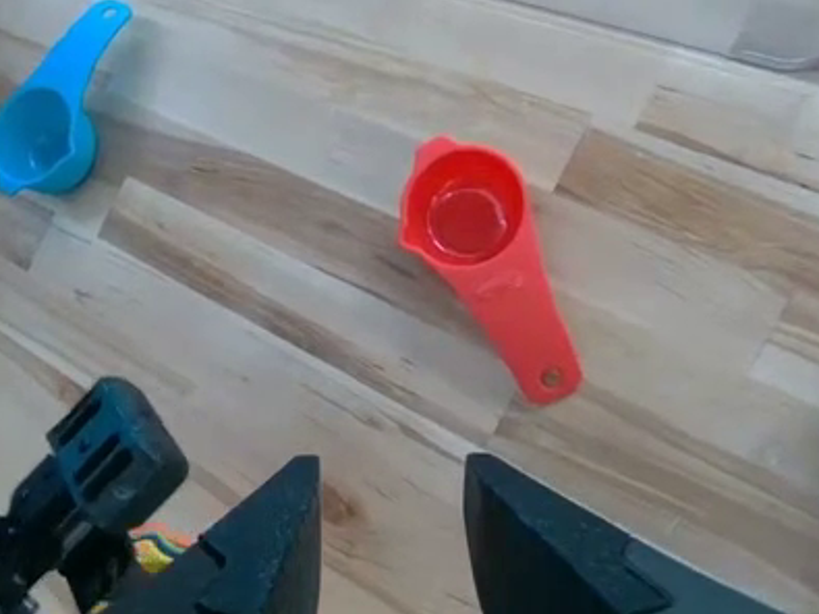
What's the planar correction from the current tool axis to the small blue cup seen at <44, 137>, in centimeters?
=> Aligning the claw with the small blue cup seen at <44, 137> in the tool frame takes 20.1cm left and 4.2cm up.
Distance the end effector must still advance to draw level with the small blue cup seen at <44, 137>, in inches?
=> In the pointing direction, the distance still to close between the jaws and the small blue cup seen at <44, 137> is 14.2in.
